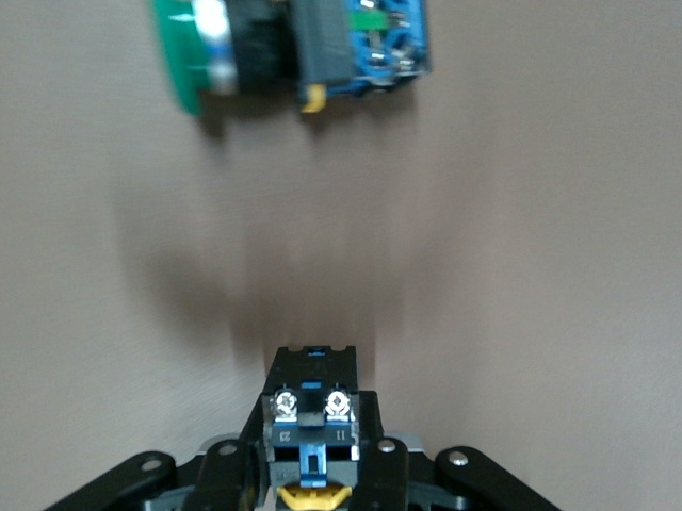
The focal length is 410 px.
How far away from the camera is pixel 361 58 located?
124 millimetres

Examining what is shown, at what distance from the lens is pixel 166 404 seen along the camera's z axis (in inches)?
6.19

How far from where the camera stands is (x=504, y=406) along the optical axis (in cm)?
18.7

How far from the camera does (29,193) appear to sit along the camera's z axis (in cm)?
13.6

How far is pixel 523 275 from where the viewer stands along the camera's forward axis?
177 mm

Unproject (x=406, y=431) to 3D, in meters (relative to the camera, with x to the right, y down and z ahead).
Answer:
(0.027, 0.075, 0.179)

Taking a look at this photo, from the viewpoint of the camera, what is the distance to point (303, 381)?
13.1cm

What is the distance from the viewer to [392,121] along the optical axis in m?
0.154

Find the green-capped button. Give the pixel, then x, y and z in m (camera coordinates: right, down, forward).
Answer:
(293, 48), at (-0.015, -0.062, 0.121)

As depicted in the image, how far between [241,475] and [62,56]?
13.8 centimetres

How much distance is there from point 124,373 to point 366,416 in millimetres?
91

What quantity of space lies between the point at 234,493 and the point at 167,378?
7.8 cm

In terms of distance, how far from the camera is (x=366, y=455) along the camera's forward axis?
11.3 centimetres

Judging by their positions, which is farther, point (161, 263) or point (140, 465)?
point (161, 263)

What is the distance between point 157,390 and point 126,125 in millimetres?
96

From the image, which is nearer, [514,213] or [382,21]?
[382,21]

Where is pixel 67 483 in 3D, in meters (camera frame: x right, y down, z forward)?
(-0.105, 0.085, 0.156)

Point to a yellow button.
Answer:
(313, 498)

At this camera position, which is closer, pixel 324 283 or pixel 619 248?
pixel 324 283
